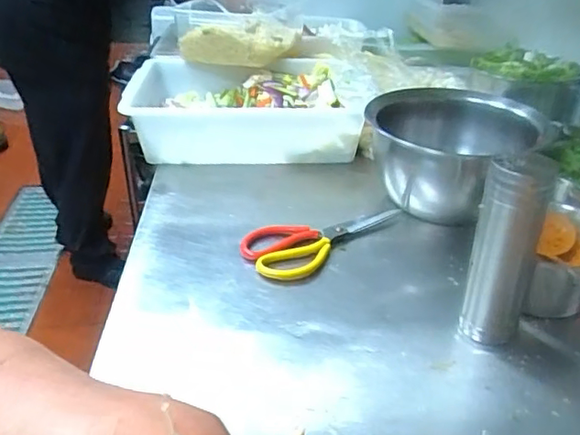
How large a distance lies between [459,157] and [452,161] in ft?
0.041

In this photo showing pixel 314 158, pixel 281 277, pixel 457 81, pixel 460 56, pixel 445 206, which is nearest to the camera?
pixel 281 277

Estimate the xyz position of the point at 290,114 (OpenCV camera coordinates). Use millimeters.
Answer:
(0, -179, 976)

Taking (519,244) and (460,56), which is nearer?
(519,244)

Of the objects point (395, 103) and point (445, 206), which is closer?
point (445, 206)

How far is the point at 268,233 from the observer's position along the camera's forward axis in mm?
798

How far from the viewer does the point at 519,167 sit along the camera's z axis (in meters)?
0.542

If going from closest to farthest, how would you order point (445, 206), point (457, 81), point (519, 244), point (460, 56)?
point (519, 244) → point (445, 206) → point (457, 81) → point (460, 56)

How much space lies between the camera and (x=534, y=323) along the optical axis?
0.656 meters

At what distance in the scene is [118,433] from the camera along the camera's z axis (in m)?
0.178

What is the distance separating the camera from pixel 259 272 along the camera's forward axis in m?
0.728

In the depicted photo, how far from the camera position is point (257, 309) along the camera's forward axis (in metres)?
0.664

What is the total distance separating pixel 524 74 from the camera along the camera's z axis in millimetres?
1118

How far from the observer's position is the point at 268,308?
2.183ft

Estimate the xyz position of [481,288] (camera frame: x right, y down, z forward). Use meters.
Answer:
(0.205, 0.076, 0.603)

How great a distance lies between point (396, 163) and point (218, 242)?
0.282m

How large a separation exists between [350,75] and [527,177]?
1.672 feet

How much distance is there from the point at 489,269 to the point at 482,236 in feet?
0.120

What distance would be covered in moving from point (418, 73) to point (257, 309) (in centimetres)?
71.1

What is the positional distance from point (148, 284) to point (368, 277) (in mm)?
284

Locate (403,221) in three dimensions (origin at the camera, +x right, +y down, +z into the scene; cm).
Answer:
(17.4, 0.6, 86.1)

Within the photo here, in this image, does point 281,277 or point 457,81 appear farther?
point 457,81

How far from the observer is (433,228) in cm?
85.3
